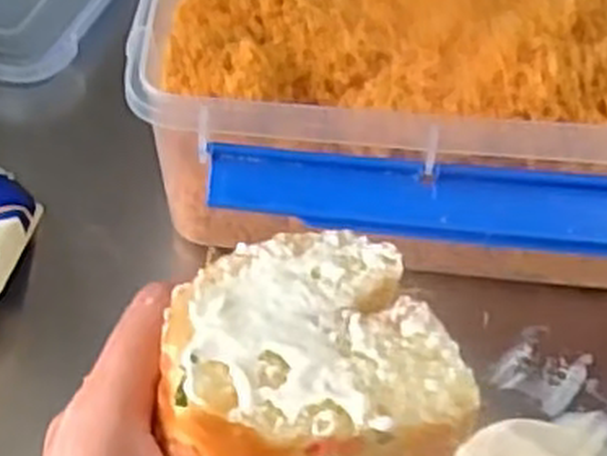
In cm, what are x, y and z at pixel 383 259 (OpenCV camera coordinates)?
(2.3, 0.9, 29.6)

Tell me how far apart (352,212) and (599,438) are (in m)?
0.140

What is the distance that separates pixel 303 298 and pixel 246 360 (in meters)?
0.028

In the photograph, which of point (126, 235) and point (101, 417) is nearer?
point (101, 417)

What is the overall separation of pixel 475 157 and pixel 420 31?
0.267ft

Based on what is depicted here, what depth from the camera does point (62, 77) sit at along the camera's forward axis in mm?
586

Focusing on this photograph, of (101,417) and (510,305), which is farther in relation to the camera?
(510,305)

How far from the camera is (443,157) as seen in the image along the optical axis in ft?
1.371

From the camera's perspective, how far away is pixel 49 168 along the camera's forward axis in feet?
1.766

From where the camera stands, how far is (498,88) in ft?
1.406

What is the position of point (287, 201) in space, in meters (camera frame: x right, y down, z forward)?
(-0.008, -0.012, 0.420)

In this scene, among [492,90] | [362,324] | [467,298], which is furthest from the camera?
[467,298]

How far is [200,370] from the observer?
0.843 feet

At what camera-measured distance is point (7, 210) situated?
488 millimetres

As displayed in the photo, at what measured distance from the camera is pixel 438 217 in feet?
1.368

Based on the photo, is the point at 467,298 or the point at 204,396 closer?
the point at 204,396

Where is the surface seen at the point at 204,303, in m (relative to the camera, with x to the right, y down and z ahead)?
(-0.029, 0.022, 0.275)

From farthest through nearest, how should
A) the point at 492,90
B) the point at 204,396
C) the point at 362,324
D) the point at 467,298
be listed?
the point at 467,298
the point at 492,90
the point at 362,324
the point at 204,396

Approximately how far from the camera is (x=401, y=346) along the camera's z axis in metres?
0.277

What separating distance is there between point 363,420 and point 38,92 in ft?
1.322

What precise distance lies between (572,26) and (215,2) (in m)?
0.172

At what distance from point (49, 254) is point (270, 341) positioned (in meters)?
0.261

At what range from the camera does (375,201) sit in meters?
0.420
